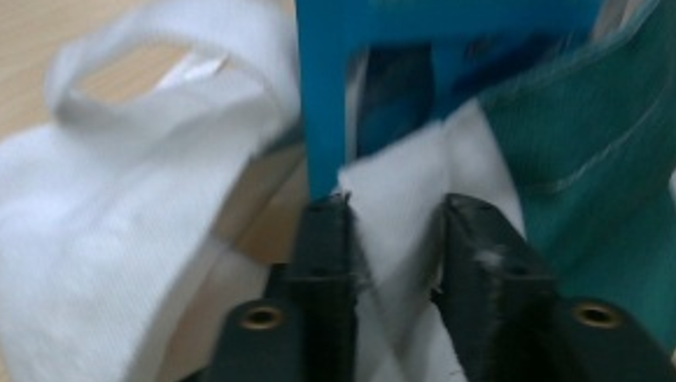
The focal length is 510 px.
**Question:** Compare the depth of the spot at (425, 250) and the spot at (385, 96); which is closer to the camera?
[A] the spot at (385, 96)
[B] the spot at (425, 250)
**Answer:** B

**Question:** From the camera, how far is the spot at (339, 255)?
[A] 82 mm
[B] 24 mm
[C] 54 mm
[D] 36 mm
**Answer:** A

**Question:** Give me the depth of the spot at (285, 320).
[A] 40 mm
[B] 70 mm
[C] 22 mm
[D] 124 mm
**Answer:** B

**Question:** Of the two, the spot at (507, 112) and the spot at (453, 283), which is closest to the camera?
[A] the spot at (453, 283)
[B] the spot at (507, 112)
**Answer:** A

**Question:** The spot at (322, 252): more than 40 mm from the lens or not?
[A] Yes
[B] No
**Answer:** A

